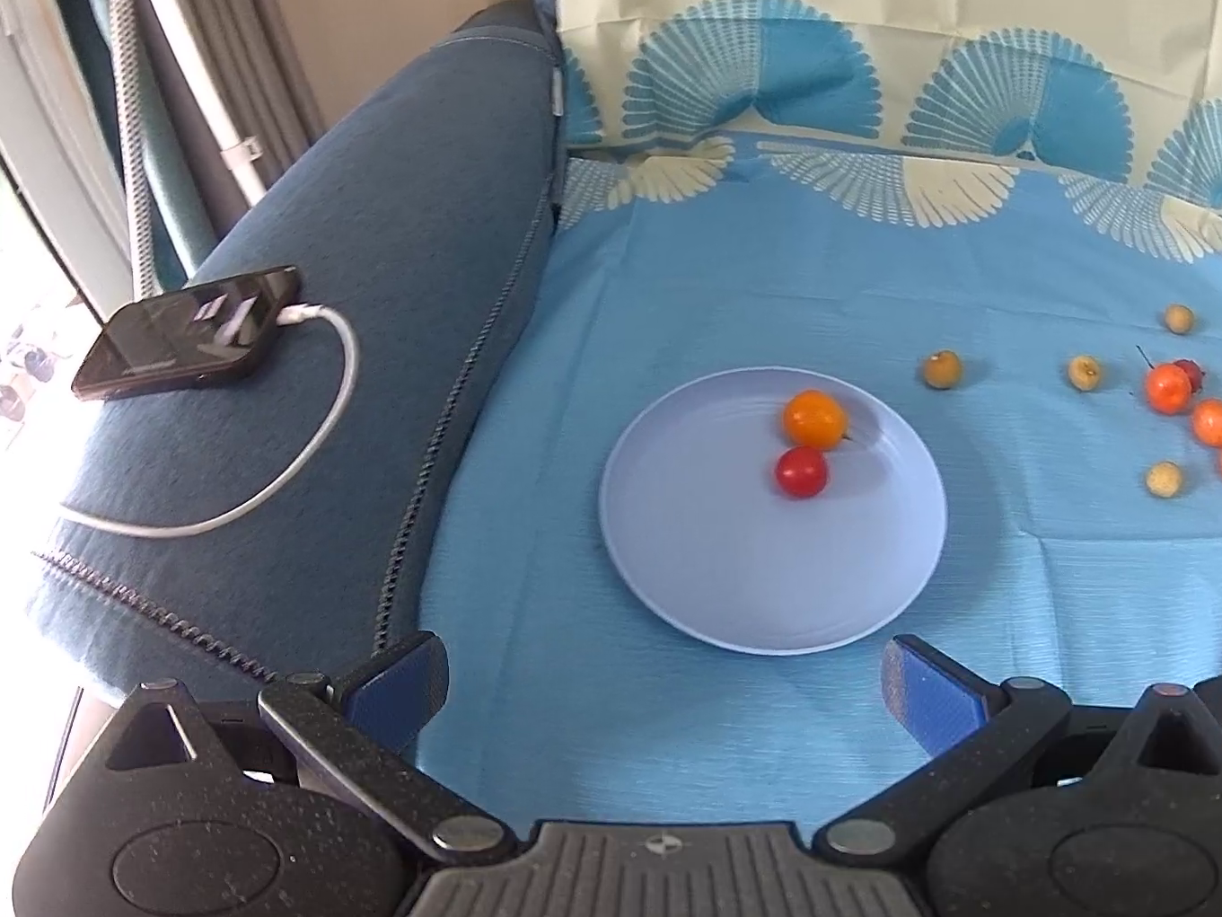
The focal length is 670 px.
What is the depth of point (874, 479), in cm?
38.3
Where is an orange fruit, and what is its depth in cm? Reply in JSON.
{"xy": [814, 419], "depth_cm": 39.0}
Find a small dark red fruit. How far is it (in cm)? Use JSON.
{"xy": [1189, 370], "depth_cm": 39.3}
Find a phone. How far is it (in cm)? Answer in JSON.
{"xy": [186, 332], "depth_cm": 27.6}
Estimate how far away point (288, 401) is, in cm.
27.9
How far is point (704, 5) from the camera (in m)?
0.509
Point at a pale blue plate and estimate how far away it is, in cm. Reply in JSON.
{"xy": [734, 588], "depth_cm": 35.2}
